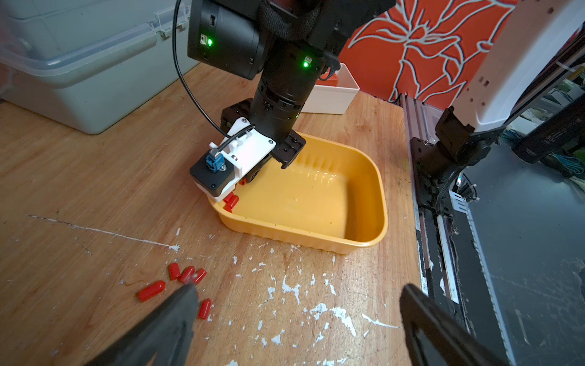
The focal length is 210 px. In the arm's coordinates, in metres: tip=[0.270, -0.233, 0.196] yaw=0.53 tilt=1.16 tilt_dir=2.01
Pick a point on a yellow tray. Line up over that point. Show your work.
Yellow tray: at (315, 203)
Where the gripper would land: (263, 329)
Error right in the picture ≈ 0.072 m
Error up in the picture ≈ 0.165 m
Picture right, in the arm's axes = (cos(yaw), sin(yaw)) = (cos(0.53), sin(0.53)) = (0.863, 0.506)
Picture up, in the arm's axes = (-sin(yaw), cos(yaw)) = (-0.506, 0.863)
Move = error right × picture right + error up × picture up = 0.072 × (0.863, 0.506) + 0.165 × (-0.506, 0.863) = (-0.021, 0.179) m
Goal = tip + move = (0.270, -0.233) + (-0.021, 0.179) = (0.249, -0.054) m
Length of the move = √((-0.021)² + 0.179²) = 0.180 m
Already lined up (within 0.02 m)? 0.180 ≥ 0.02, so no
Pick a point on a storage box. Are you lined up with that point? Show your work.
Storage box: at (330, 99)
Where the gripper would land: (263, 329)
Error right in the picture ≈ 0.110 m
Error up in the picture ≈ 0.408 m
Picture right, in the arm's axes = (cos(yaw), sin(yaw)) = (cos(0.53), sin(0.53)) = (0.863, 0.506)
Picture up, in the arm's axes = (-sin(yaw), cos(yaw)) = (-0.506, 0.863)
Move = error right × picture right + error up × picture up = 0.110 × (0.863, 0.506) + 0.408 × (-0.506, 0.863) = (-0.112, 0.408) m
Goal = tip + move = (0.270, -0.233) + (-0.112, 0.408) = (0.158, 0.175) m
Length of the move = √((-0.112)² + 0.408²) = 0.423 m
Lined up (within 0.02 m)? 0.423 ≥ 0.02, so no
